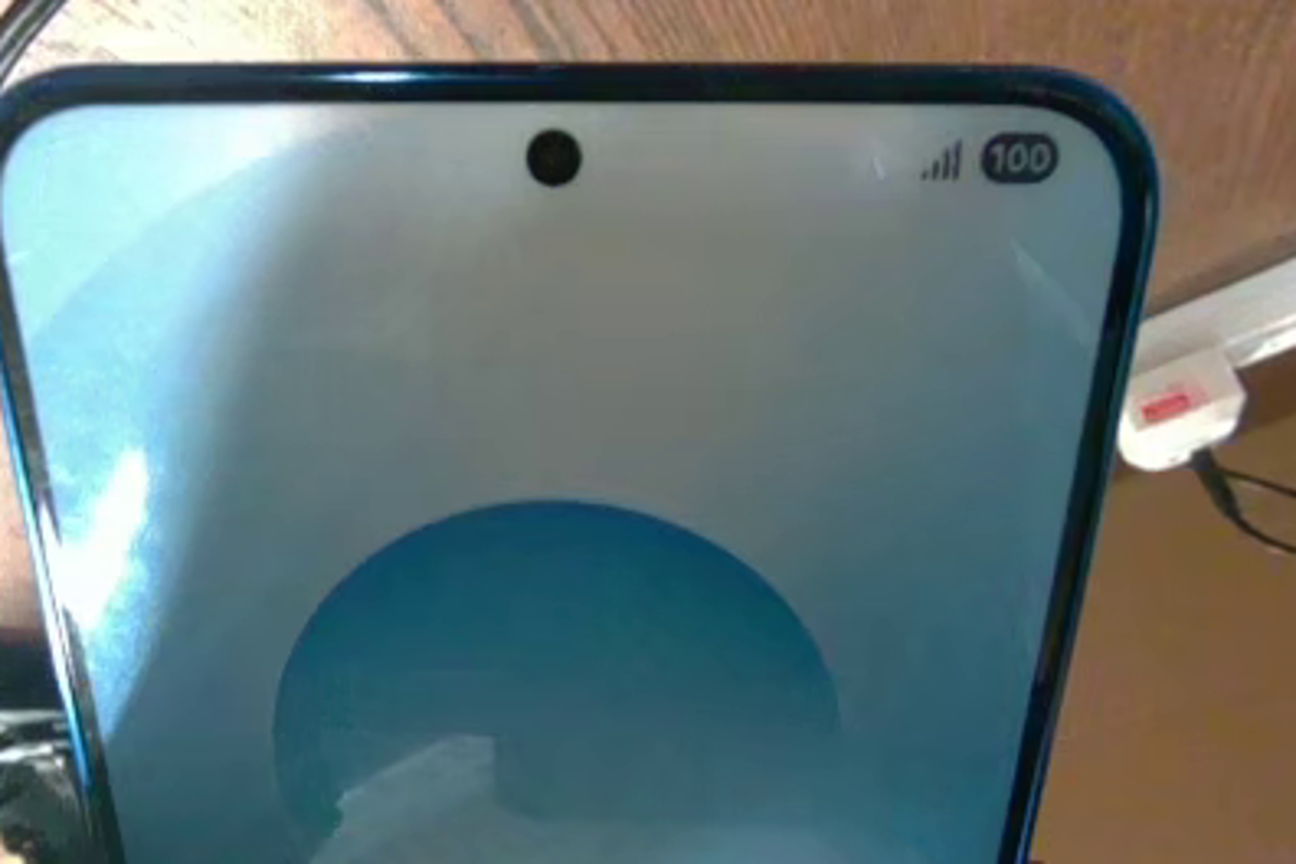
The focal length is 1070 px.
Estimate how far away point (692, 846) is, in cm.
8.7
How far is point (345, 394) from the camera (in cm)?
7.3
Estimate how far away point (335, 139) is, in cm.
6.8
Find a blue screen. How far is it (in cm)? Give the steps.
Position in the image: (564, 603)
Edges: (57, 613), (1052, 613)
Size in the image = 1052 - 57 = 995 px
Physical size: about 7.4 cm
Depth = focal length * physical size / size in the image = 1070 * 7.4 / 995 = 8.0 cm
